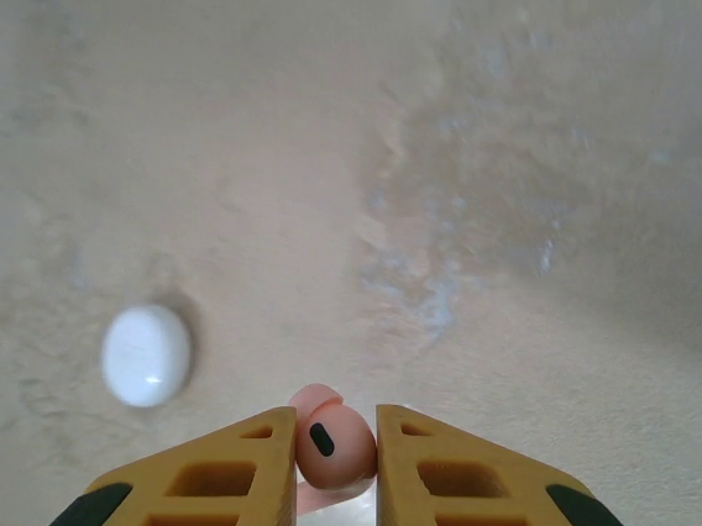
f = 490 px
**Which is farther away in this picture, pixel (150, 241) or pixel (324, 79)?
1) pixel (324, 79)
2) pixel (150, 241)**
2

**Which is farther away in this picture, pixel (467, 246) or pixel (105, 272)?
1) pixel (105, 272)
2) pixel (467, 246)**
1

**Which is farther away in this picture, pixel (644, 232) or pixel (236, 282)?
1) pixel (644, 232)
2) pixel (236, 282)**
2

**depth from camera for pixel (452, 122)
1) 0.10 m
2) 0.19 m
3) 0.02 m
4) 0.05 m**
2

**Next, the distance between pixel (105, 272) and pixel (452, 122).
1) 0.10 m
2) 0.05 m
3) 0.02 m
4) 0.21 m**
4

